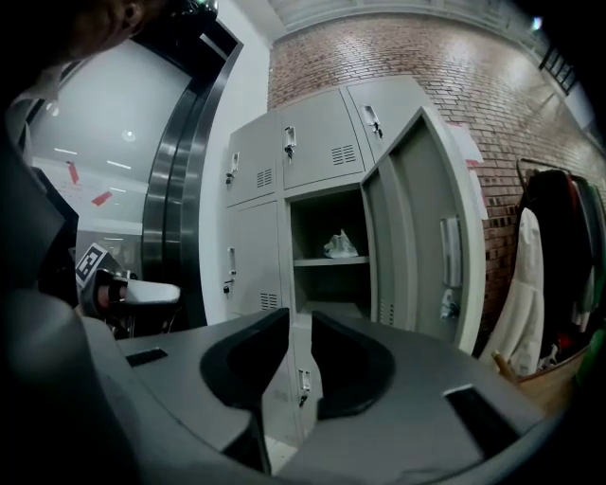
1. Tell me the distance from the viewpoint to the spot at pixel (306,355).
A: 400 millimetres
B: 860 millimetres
A
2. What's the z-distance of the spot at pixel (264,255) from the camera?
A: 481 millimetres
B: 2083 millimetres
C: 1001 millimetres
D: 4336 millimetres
A
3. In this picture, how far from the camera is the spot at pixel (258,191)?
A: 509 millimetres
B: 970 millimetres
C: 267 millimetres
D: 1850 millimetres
A
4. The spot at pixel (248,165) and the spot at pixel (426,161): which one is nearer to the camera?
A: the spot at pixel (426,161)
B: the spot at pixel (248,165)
A
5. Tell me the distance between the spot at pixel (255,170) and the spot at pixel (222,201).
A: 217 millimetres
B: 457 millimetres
A
